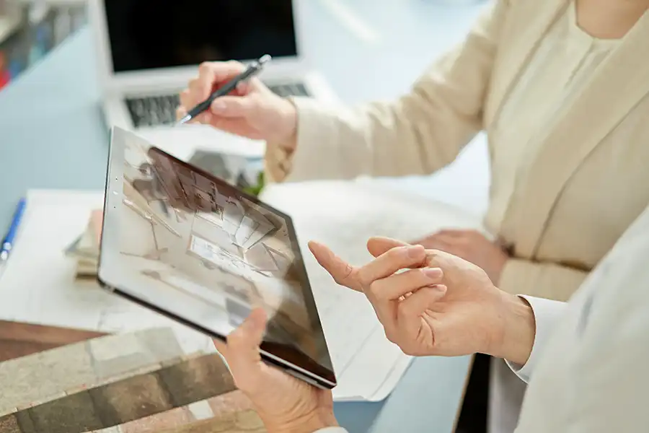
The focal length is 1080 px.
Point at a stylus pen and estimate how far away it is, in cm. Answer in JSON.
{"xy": [227, 88], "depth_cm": 115.4}
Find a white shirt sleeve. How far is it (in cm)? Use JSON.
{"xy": [541, 333], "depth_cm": 96.6}
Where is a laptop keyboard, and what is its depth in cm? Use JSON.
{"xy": [170, 102], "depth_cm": 145.0}
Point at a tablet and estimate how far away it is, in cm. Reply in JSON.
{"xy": [208, 255], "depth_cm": 90.4}
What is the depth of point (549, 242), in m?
1.128
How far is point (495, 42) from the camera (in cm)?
121.2
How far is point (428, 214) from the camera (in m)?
1.274
